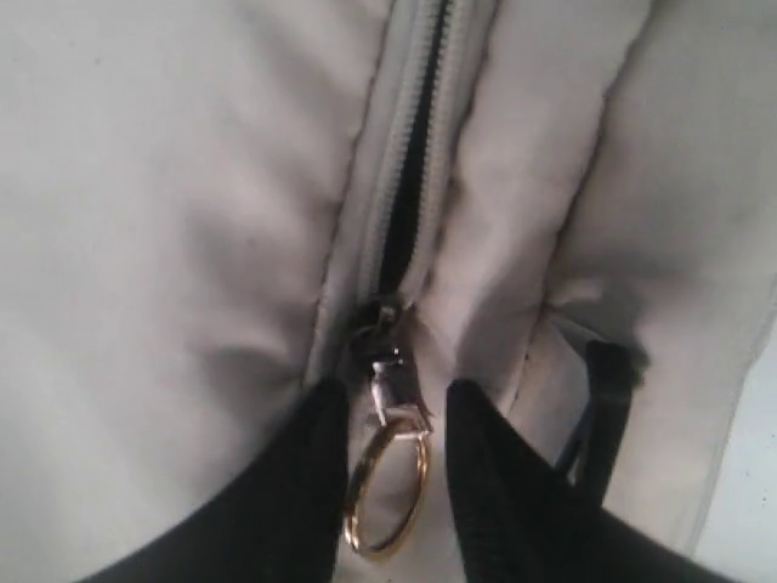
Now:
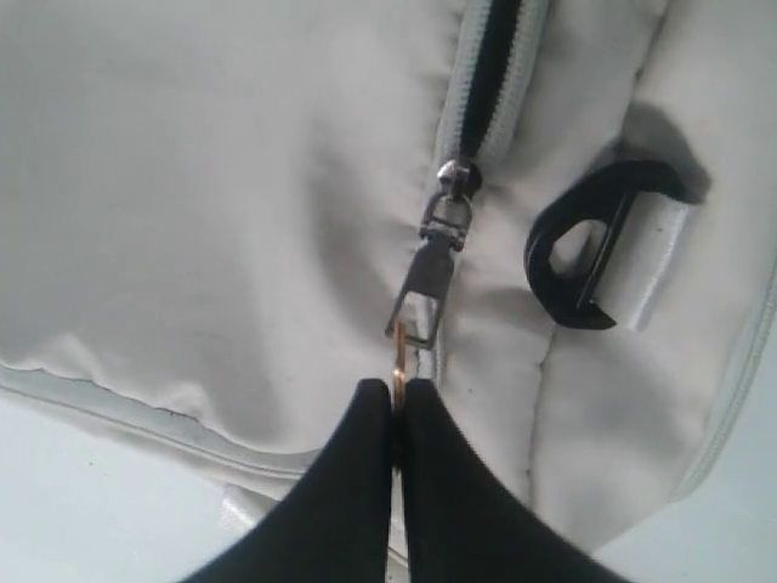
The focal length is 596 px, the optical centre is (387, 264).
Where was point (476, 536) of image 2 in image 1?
on the gripper
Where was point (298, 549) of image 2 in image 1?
on the gripper
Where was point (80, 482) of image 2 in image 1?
out of view
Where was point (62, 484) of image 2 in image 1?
out of view
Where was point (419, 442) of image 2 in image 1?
on the gripper
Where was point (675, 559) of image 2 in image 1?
out of view
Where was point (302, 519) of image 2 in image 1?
on the gripper
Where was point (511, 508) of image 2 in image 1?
on the gripper
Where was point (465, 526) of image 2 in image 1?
on the gripper
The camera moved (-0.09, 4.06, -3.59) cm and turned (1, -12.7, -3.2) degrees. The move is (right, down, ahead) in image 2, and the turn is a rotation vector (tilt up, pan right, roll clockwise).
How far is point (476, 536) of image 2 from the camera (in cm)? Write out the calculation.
Same point in image 1: it moves with the camera, so can't triangulate
Depth: about 6.7 cm
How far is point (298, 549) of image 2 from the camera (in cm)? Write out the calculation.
Same point in image 1: it moves with the camera, so can't triangulate
Depth: about 6.5 cm
